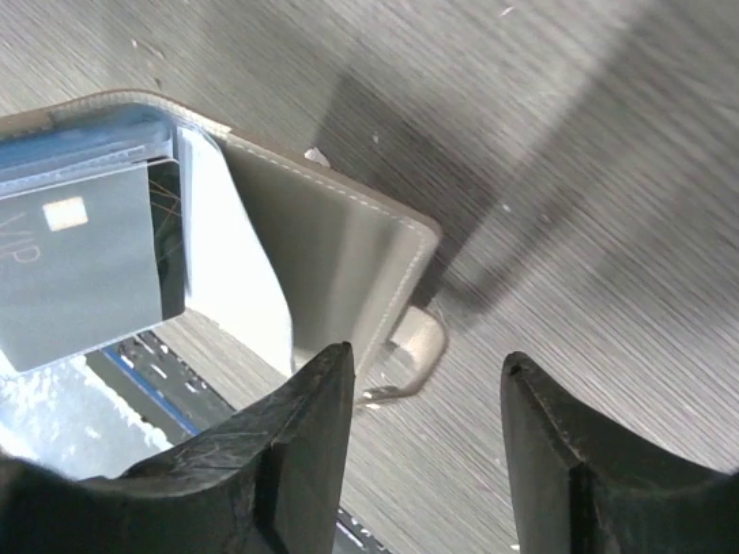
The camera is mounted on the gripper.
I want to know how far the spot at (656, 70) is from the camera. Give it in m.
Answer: 0.122 m.
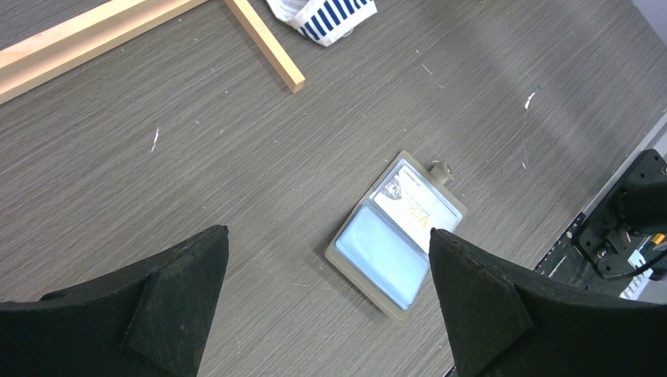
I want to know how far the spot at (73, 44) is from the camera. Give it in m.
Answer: 0.293 m.
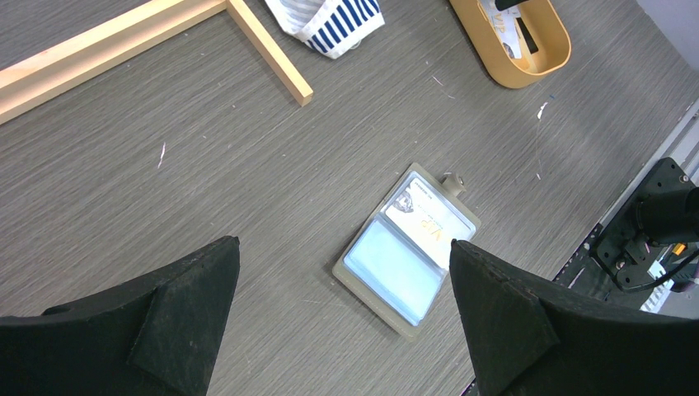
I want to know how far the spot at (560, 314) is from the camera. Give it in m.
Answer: 0.071 m.
